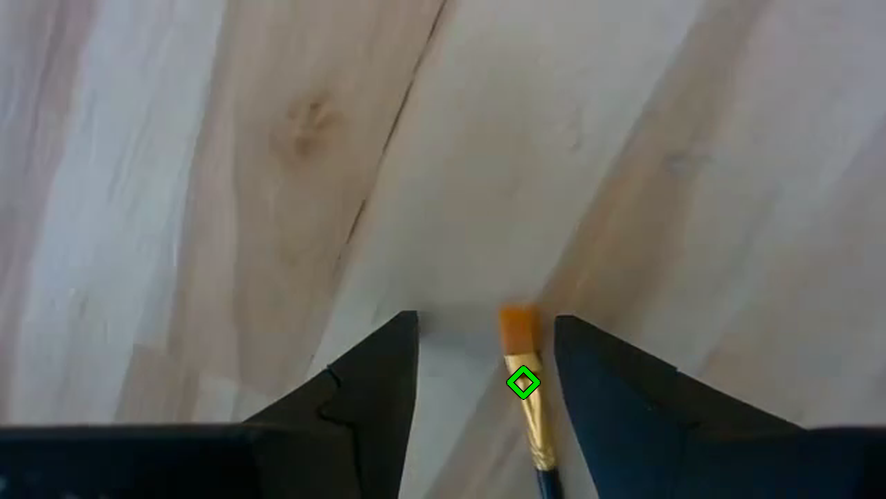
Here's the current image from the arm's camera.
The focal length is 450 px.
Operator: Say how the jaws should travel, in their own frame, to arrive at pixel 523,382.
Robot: 0.009 m right, 0.013 m down and 0.002 m back
